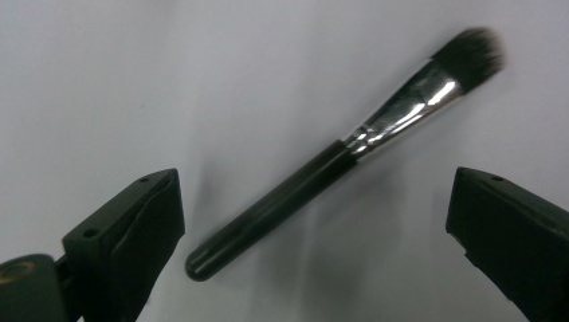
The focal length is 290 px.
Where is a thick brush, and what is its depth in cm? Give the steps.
Location: (336, 157)
Opposite edges: (185, 262), (495, 41)
Apparent span = sqrt((495 - 185)^2 + (262 - 41)^2) = 381 px
Physical span: about 14.5 cm
Distance from the camera = focal length * physical span / apparent span = 290 * 14.5 / 381 = 11.0 cm
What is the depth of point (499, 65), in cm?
11.0
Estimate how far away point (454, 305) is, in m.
0.114
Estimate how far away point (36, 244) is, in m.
0.117
